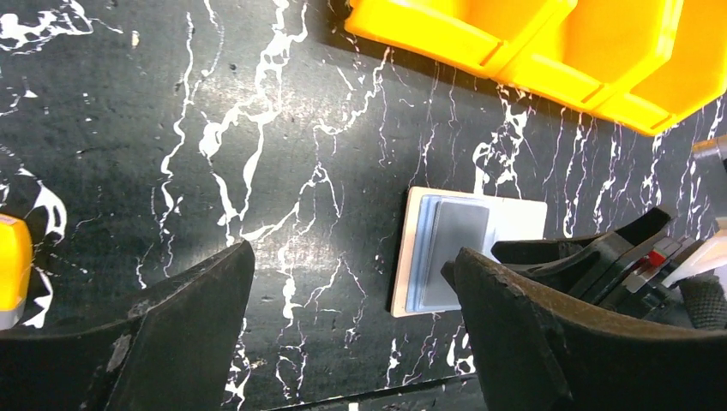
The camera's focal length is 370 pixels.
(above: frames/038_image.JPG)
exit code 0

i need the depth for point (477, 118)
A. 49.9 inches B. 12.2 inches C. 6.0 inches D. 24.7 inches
B
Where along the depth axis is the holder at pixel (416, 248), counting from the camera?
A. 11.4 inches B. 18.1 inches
A
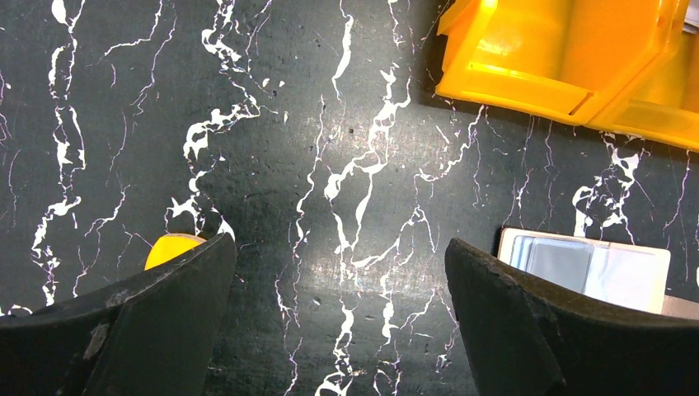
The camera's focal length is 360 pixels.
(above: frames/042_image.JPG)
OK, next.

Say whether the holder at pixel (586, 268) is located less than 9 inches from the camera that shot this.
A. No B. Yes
A
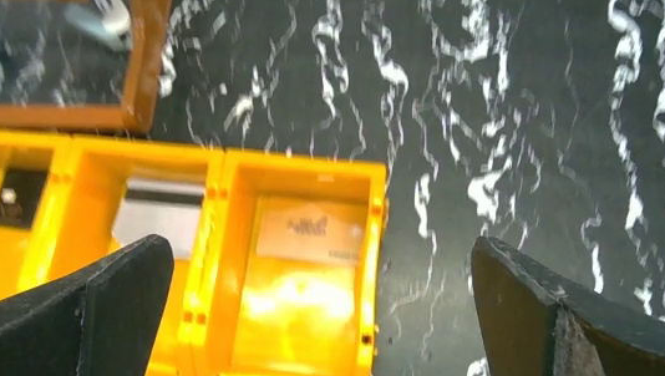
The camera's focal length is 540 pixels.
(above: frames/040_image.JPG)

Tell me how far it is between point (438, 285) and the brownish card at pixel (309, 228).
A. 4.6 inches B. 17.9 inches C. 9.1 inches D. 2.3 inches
A
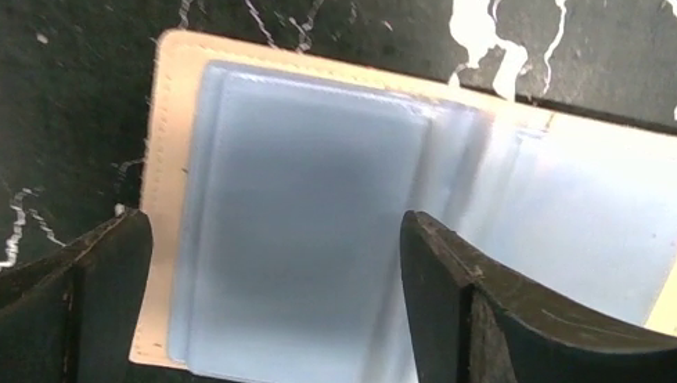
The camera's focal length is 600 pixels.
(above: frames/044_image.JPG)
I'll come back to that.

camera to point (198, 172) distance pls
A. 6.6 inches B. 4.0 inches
A
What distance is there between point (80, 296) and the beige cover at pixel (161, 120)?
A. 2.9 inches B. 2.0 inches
A
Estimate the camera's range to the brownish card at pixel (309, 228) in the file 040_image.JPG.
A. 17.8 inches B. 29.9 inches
A
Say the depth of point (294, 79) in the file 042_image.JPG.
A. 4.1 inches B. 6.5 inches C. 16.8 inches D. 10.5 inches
D
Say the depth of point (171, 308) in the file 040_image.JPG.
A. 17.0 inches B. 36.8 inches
A
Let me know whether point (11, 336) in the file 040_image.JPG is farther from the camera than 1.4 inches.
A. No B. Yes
B
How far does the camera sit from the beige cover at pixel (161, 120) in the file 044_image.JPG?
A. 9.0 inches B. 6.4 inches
B
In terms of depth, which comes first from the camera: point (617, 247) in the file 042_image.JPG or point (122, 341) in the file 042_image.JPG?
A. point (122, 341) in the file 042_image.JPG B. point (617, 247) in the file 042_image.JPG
A
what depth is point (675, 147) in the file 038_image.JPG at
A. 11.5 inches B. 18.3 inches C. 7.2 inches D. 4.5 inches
B
